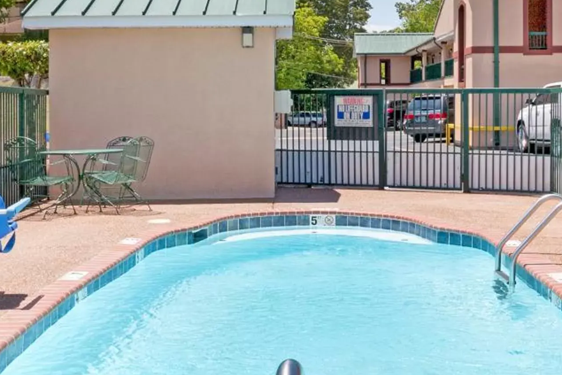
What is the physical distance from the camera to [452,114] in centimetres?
2078

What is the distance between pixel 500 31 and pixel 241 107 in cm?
1368

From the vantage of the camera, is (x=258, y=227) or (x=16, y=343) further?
(x=258, y=227)

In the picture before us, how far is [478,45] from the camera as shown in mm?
25689

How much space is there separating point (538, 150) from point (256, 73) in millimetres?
6090

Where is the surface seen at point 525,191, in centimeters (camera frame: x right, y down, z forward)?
(448, 7, 1589)

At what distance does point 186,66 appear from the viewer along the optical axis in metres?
14.4

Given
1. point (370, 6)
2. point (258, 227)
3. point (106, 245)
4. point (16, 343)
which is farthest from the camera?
point (370, 6)

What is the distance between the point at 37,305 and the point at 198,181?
26.2 ft

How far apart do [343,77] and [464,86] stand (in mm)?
47346

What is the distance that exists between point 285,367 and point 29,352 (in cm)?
436

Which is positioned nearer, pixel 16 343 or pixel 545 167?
pixel 16 343

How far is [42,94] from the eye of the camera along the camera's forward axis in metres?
15.7

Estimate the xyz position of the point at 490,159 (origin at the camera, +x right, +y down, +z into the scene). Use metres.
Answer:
(4.02, -0.53, 16.63)

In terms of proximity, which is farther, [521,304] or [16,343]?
[521,304]

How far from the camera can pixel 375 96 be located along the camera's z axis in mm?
16236

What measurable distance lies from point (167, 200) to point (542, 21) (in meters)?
16.3

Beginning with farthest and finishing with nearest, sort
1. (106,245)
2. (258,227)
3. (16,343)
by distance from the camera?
1. (258,227)
2. (106,245)
3. (16,343)

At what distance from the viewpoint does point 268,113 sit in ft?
47.3

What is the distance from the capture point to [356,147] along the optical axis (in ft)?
54.8

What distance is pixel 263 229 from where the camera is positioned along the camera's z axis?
12318 millimetres

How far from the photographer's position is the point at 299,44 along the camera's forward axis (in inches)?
2345

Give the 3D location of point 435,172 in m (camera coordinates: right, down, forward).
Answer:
(3.00, -0.29, 16.91)
